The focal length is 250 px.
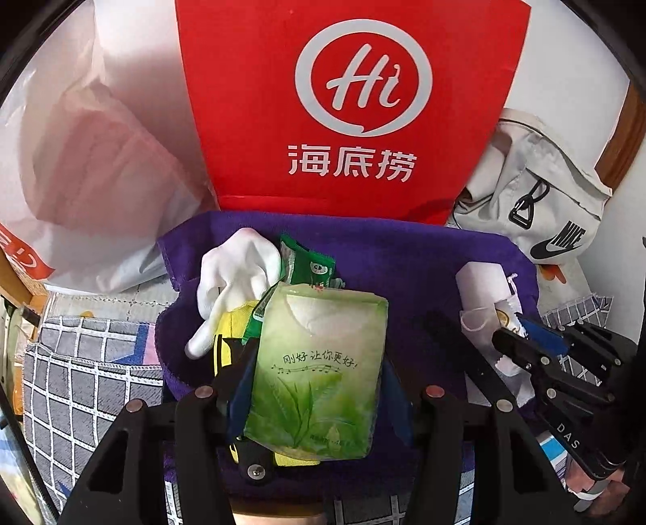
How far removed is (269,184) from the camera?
185 millimetres

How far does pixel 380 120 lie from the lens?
0.136m

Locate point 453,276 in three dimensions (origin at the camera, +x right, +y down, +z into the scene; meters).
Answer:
(0.135, -0.005, 0.224)

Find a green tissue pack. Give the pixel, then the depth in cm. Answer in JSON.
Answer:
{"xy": [319, 376], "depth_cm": 9.5}

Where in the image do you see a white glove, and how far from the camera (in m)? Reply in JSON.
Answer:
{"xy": [238, 275], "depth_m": 0.156}

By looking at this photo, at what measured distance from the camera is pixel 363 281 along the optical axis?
216 millimetres

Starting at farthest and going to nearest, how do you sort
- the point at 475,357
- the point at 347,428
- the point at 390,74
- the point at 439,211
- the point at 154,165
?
the point at 439,211
the point at 475,357
the point at 154,165
the point at 390,74
the point at 347,428

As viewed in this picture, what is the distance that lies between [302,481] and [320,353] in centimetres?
9.5

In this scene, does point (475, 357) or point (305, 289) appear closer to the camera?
point (305, 289)

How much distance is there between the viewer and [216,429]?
0.207ft

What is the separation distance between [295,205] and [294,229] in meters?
0.021

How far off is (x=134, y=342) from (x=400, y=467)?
237 millimetres

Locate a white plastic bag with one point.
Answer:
[93, 162]

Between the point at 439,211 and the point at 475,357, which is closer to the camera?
the point at 475,357

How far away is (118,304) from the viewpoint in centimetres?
18.3

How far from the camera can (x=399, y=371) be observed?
0.090 metres

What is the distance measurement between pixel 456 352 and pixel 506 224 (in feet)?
0.519

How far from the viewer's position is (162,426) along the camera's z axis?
6.0 cm

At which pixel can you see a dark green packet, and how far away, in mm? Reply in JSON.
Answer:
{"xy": [309, 265], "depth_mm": 200}

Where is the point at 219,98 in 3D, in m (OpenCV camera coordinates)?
(-0.063, -0.116, 0.117)

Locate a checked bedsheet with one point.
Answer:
(89,384)

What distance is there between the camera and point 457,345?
0.606 feet

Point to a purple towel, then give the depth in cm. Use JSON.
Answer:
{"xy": [404, 259], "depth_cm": 22.6}
